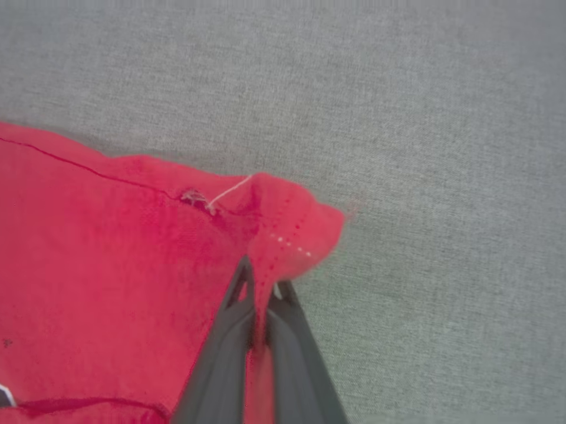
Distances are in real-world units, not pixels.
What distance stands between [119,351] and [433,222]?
0.18 metres

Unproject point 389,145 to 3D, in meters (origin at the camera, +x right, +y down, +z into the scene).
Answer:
(0.062, -0.039, 0.178)

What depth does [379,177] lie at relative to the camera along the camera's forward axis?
6.82 inches

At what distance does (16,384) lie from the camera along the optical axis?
13.4 cm

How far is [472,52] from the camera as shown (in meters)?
0.20

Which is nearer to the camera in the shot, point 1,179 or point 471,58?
point 1,179

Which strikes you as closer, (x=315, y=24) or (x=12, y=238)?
(x=12, y=238)

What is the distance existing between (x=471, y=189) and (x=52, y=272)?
0.786 feet

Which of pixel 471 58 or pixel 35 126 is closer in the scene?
pixel 35 126

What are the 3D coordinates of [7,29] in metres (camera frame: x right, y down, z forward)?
(-0.185, -0.124, 0.169)

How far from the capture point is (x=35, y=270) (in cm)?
14.1

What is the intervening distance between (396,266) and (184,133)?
0.14m

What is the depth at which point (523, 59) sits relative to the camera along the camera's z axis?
20.4cm

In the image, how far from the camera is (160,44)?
0.575 ft

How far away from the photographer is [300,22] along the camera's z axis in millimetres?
190

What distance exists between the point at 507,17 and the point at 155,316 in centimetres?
30.2

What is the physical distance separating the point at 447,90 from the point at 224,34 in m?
0.14

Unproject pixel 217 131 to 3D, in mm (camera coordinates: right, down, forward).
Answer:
(-38, -47, 167)

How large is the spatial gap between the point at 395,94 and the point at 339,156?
0.183ft

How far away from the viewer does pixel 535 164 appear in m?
0.19

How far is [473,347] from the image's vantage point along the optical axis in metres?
0.17
